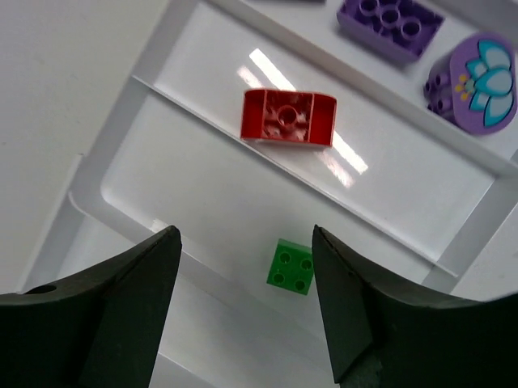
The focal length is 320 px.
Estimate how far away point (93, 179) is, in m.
0.25
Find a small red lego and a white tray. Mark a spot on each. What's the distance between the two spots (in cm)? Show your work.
Small red lego: pixel (299, 117), depth ≈ 20.3 cm
White tray: pixel (414, 191), depth ≈ 23.7 cm
Difference in the image plane ≈ 10.2 cm
Depth difference = 23.7 - 20.3 = 3.4 cm
Straight-line distance = √(difference in the image plane² + depth difference²) = √(10.2² + 3.4²) = 10.8 cm
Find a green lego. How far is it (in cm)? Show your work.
Position in the image: (290, 274)
Opposite edges: (286, 288), (299, 245)
Size in pixels = √((299 - 286)² + (288 - 245)²) = 45 px
Real size ≈ 3.3 cm
Depth = focal length · real size / size in pixels = 320 · 3.3 / 45 = 23.5 cm
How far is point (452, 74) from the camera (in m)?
0.20
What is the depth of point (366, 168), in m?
0.24
